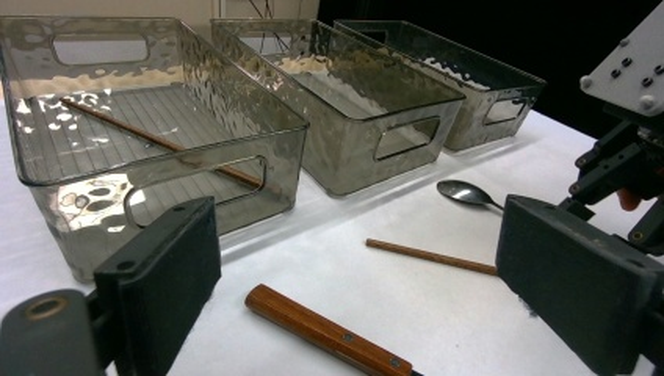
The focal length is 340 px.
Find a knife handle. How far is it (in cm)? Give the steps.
Location: (267, 301)
Edge pixels: (322, 347), (334, 324)
Apparent size = √((334 - 322)² + (347 - 324)²) = 26 px
Real size ≈ 1.4 cm
Depth = focal length · real size / apparent size = 340 · 1.4 / 26 = 18.3 cm
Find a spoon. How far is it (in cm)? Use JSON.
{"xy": [458, 190], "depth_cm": 33.2}
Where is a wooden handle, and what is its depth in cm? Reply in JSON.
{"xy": [453, 262], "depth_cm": 25.5}
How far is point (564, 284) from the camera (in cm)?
7.6
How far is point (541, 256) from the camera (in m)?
0.082
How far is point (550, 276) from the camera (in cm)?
8.0
